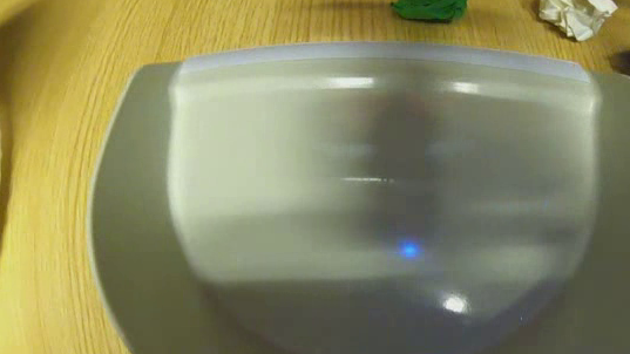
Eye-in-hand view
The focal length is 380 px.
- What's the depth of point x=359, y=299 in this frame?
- From where the picture was taken, point x=359, y=299 is about 6.0 inches away.
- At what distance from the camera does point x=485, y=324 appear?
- In camera coordinates, point x=485, y=324 has a depth of 5.4 inches.
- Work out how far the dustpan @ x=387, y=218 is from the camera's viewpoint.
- The distance between the lens and the dustpan @ x=387, y=218 is 6.3 inches.
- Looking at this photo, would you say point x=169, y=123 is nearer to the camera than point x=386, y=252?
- Nope.
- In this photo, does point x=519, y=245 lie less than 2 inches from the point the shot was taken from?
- Nope.
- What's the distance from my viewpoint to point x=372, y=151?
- The depth of point x=372, y=151 is 6.6 inches.
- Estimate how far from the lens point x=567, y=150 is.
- Relative to the camera, point x=567, y=150 sits at a depth of 5.9 inches.
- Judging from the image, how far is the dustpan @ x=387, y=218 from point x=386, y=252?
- The segment joining the dustpan @ x=387, y=218 and point x=386, y=252 has a length of 0.7 inches.
